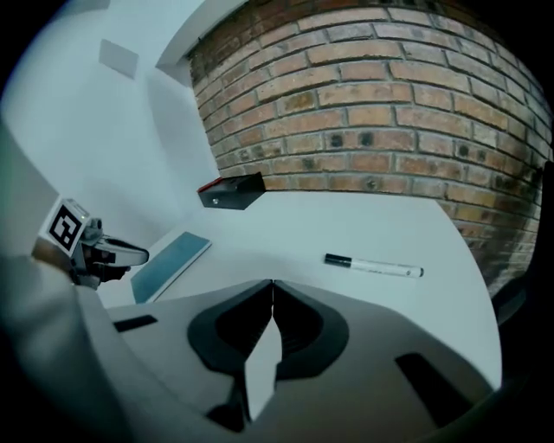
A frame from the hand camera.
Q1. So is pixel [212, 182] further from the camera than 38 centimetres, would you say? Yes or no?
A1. Yes

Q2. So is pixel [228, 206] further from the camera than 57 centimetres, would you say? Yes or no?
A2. No

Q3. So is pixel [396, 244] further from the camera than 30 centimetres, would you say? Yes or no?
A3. No

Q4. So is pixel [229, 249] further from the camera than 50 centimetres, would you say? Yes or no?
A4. No

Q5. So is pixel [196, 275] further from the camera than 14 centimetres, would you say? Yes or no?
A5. Yes

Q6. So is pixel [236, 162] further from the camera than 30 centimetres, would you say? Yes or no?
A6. Yes

